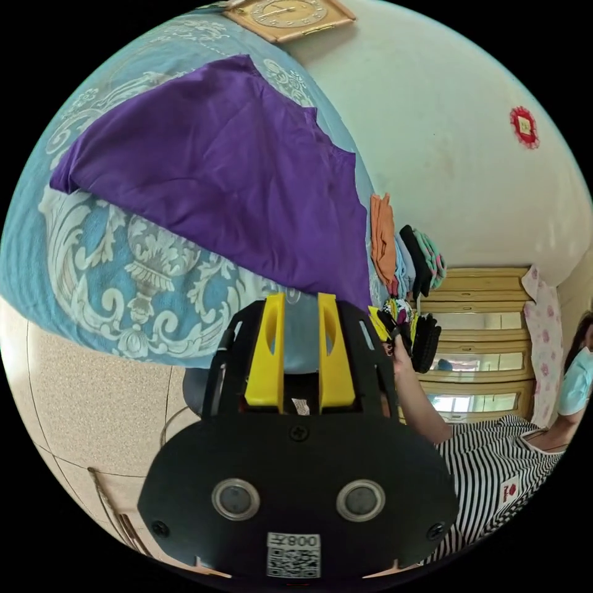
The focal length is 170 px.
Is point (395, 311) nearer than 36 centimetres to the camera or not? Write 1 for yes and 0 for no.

0

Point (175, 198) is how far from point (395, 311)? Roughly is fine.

102 centimetres or so.

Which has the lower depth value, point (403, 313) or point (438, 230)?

Going with point (403, 313).

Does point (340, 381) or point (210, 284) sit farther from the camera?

Point (210, 284).

